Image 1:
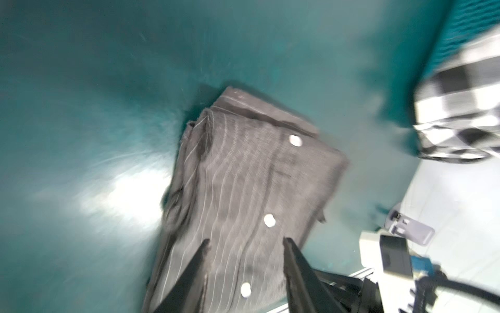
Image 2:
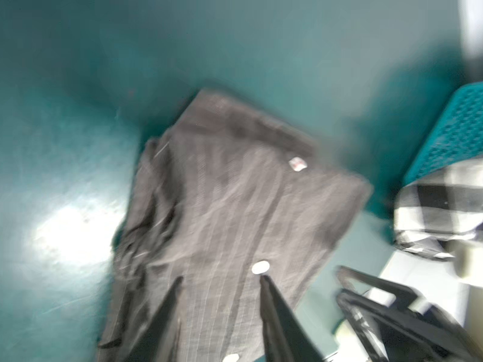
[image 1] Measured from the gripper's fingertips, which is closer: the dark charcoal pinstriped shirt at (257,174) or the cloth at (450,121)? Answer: dark charcoal pinstriped shirt
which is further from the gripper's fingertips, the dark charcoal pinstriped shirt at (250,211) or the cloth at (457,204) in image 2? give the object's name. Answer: cloth
